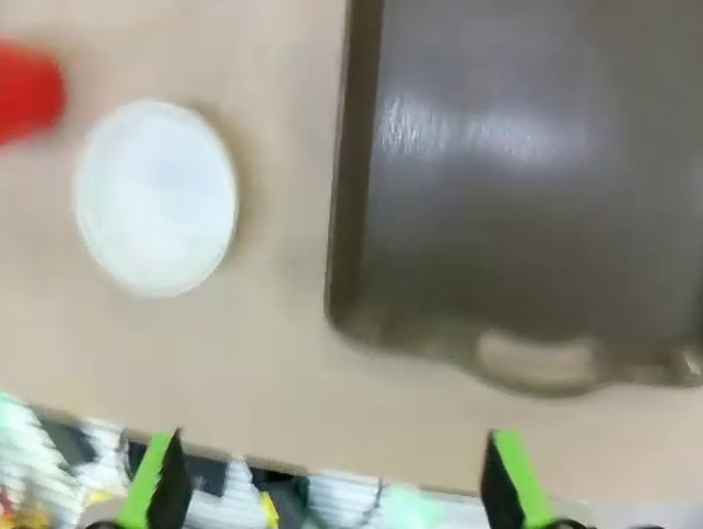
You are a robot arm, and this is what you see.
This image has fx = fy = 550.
- the surface at 261,159 ↔ the surface at 118,284 distance: 6in
- sensor-to-surface at 127,409 distance: 17in
- farther from viewpoint the surface at 435,36 vs the surface at 118,284: the surface at 118,284
- the surface at 50,252 depth (from camera): 16in
- 3D dist the surface at 435,36 to the surface at 628,146: 5in
- Distance (the surface at 127,409, the surface at 50,252): 6in
- the surface at 628,146 distance from lens: 12in
